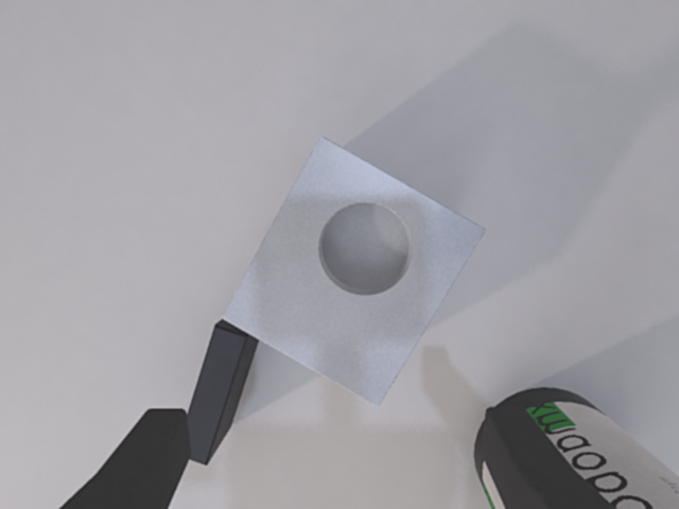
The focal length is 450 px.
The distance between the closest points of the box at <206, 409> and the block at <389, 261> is 0.7cm.
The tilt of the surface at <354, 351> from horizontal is 0 deg.
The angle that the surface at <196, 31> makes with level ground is 0 deg.
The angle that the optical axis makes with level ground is 84 deg.
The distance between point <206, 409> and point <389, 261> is 8.5cm.
